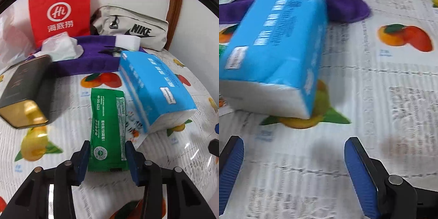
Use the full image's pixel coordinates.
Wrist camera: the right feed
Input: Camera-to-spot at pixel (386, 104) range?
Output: 20.0 cm
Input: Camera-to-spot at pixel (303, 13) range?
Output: 18.6 cm
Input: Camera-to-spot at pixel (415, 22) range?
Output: 26.7 cm
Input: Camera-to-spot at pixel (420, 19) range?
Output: 27.2 cm
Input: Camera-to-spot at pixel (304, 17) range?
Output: 18.2 cm
